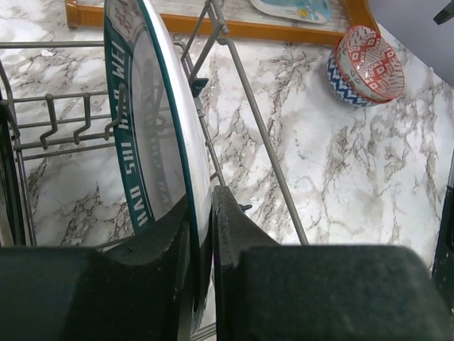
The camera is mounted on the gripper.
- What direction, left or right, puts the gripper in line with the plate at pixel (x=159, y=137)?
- To reach the plate at pixel (x=159, y=137), the hand has to go left.
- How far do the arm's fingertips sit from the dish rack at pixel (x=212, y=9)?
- The dish rack lies roughly 15.1 centimetres from the fingertips.
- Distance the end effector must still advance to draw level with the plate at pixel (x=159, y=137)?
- Ignoring sideways offset, the plate at pixel (x=159, y=137) is ahead of the fingertips along the gripper's pointing direction by 5.8 centimetres.
